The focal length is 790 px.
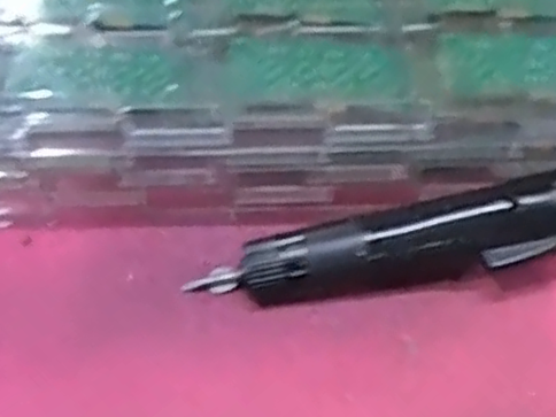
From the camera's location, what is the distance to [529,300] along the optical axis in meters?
0.415

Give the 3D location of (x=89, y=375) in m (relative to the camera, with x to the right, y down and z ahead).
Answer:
(-0.094, 0.083, 0.386)

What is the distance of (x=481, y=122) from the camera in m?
0.419

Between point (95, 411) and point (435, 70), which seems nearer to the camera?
point (95, 411)

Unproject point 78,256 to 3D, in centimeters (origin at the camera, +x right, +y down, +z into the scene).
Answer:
(-10.8, 2.6, 42.2)

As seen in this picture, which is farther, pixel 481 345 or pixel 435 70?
pixel 435 70

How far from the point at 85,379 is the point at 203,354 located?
0.060 m

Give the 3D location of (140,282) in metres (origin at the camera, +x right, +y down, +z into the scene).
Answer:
(-0.073, 0.039, 0.414)

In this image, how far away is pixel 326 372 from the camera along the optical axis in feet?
1.291

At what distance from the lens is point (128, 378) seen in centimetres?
38.6

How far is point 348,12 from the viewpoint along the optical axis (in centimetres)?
46.2

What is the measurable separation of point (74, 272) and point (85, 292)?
0.014 meters

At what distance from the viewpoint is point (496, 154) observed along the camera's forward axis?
0.413 metres

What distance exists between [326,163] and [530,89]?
0.395 ft

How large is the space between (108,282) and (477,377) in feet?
0.643

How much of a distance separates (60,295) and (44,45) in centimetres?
14.3

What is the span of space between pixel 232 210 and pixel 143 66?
9.6 centimetres

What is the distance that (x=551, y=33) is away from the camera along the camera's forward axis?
17.86 inches

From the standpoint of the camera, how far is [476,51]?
449 millimetres

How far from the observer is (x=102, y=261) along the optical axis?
420 millimetres

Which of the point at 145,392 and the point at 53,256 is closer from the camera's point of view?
the point at 145,392
